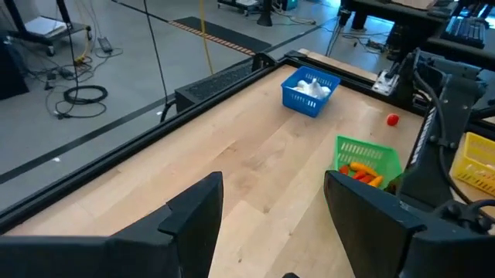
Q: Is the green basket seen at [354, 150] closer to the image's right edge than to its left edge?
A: Yes.
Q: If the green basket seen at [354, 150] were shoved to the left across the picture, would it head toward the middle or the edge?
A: The middle.
